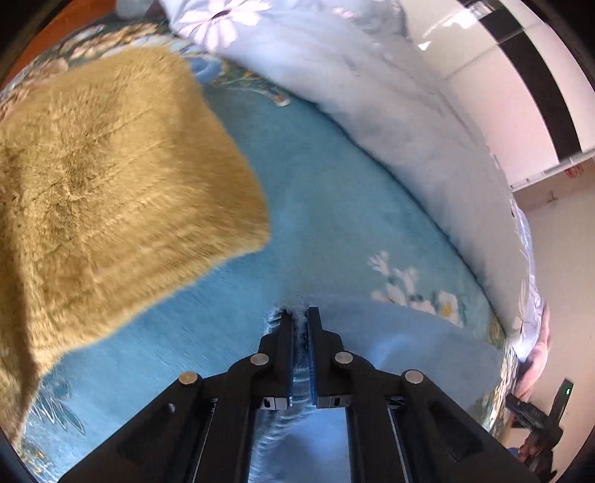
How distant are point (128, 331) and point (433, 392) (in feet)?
0.573

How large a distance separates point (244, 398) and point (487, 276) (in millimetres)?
466

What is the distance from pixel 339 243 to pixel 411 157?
0.139 m

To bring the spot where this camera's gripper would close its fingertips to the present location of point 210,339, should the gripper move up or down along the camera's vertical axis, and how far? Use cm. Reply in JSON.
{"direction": "down", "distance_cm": 2.6}

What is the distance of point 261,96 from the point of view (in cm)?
21.2

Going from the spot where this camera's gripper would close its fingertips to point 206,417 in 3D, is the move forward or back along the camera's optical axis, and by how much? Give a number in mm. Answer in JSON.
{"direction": "back", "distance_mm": 73}

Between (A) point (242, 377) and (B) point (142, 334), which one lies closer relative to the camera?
(A) point (242, 377)

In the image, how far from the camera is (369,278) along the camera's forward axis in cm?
22.2

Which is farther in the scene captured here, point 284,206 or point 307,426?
point 284,206

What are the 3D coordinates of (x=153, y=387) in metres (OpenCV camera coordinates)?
(-0.103, 0.095, 0.118)

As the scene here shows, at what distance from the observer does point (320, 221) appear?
8.28 inches

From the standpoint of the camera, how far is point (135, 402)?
4.22 inches

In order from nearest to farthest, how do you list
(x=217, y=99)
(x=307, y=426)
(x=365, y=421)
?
(x=365, y=421) < (x=307, y=426) < (x=217, y=99)

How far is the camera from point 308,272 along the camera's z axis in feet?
0.640

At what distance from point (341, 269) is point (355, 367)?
14.2 cm

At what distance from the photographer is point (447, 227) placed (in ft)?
0.905

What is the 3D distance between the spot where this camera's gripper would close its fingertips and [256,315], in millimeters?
51

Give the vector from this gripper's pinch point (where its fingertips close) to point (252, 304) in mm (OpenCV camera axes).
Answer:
(-35, 3, 39)

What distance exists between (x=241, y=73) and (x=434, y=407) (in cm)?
32.8

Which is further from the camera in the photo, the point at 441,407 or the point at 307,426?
the point at 307,426

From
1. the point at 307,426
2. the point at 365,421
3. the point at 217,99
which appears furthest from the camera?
the point at 217,99

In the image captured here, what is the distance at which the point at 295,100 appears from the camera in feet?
0.762

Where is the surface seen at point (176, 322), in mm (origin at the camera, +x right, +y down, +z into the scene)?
(-86, 48, 140)

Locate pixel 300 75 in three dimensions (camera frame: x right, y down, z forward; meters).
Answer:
(0.002, -0.186, 0.184)

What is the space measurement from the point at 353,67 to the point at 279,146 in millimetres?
150

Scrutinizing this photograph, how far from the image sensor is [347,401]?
6.2cm

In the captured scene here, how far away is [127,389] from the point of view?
108mm
